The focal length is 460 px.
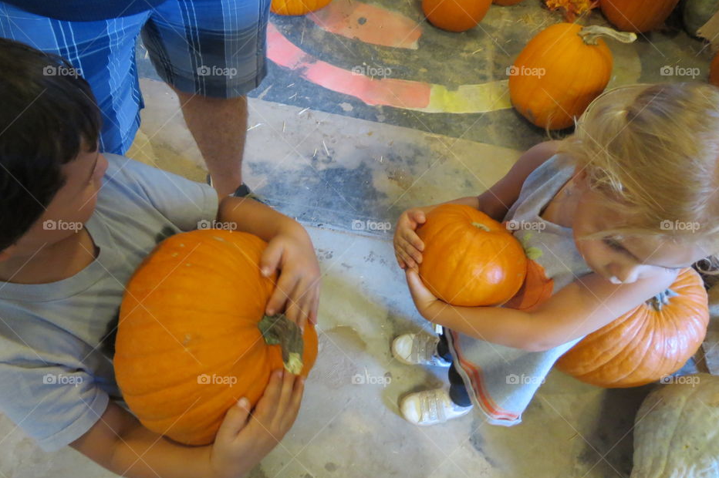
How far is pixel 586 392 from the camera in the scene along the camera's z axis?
174 cm

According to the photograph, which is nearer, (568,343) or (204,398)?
(204,398)

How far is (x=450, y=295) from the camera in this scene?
3.94ft

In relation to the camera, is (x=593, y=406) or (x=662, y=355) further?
(x=593, y=406)

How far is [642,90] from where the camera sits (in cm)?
97

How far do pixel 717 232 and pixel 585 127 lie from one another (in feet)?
1.08

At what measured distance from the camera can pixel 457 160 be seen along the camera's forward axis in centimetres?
217

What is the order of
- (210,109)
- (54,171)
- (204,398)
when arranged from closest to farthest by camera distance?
(54,171) → (204,398) → (210,109)

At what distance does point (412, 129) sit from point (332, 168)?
17.9 inches

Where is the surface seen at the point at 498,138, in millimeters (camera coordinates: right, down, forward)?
(681, -493, 2273)

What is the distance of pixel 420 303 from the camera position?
1241mm

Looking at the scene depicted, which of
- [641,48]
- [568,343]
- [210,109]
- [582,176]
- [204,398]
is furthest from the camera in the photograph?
[641,48]

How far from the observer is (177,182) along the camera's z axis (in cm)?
106

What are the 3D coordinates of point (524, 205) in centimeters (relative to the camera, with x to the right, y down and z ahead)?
(45, -9, 126)

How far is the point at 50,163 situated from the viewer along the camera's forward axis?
0.66 metres

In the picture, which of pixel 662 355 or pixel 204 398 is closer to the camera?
pixel 204 398

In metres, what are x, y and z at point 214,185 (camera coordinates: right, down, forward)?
(-0.56, -0.21, 1.79)

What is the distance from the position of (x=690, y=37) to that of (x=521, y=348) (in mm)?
2573

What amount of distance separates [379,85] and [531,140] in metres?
0.80

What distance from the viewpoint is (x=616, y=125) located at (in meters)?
0.94

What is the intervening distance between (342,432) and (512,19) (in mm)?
2405

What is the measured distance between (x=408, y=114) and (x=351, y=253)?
2.66ft

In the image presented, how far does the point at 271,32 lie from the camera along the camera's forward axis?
243 cm
